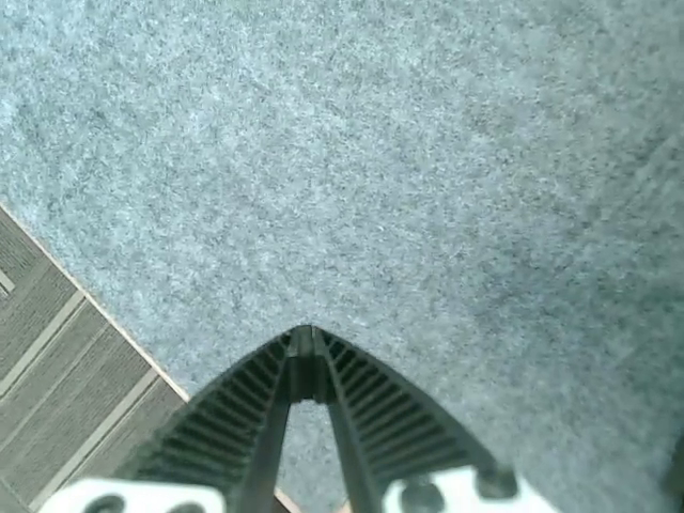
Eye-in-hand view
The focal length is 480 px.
camera range to the spot at pixel (538, 76) = 21.7 cm
the spot at pixel (11, 471) depth (from camera) = 108.3 cm
farthest of the spot at pixel (230, 136) and the spot at pixel (609, 114) = the spot at pixel (230, 136)
closer to viewer the spot at pixel (531, 465) vs the spot at pixel (35, 304) = the spot at pixel (531, 465)
